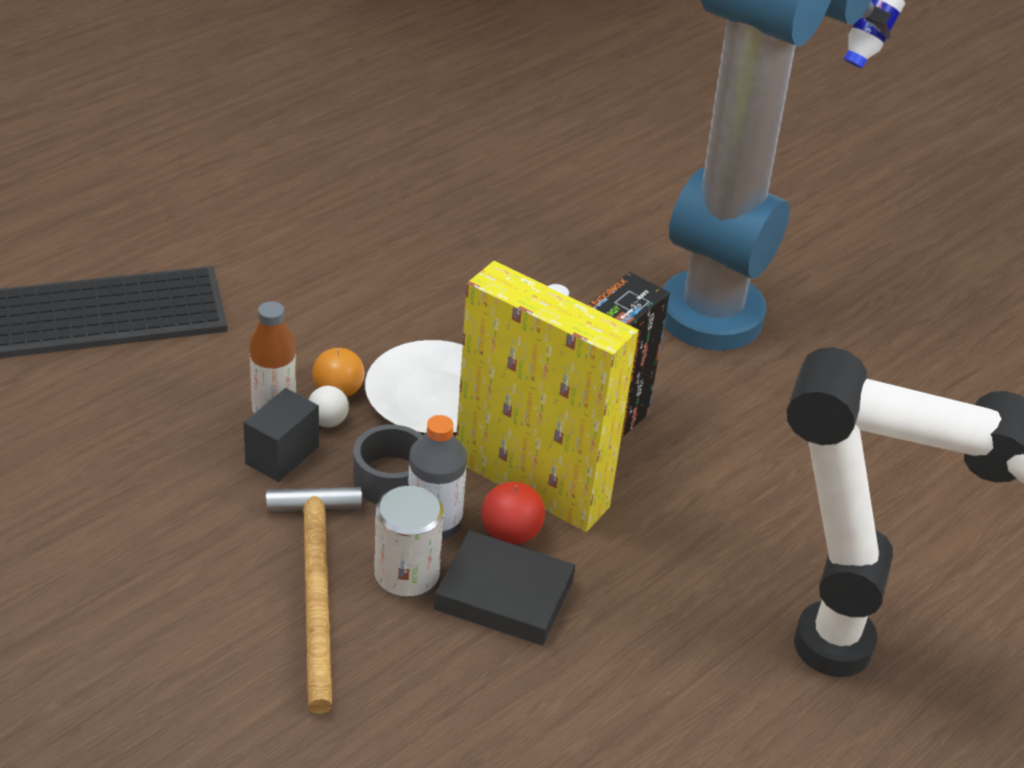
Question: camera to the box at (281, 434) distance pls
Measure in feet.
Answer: 6.3ft

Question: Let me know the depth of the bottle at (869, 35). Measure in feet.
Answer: 7.5ft

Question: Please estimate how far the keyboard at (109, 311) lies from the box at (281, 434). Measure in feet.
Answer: 1.2ft

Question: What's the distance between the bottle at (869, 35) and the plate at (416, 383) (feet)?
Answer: 2.7ft

